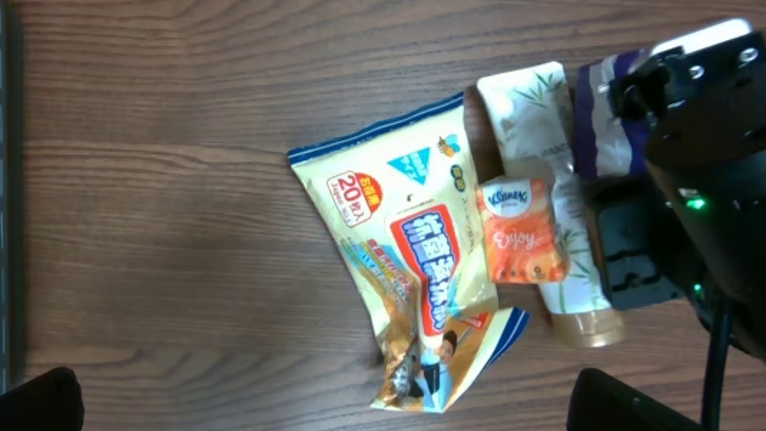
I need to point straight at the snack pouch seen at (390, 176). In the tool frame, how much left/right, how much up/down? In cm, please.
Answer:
Right by 5.2 cm; down by 3.9 cm
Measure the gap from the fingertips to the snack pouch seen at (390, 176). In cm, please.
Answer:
25.0 cm
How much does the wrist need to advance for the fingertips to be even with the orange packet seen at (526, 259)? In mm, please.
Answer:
208 mm
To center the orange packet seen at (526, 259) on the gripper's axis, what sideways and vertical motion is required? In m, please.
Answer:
Right by 0.145 m; down by 0.087 m
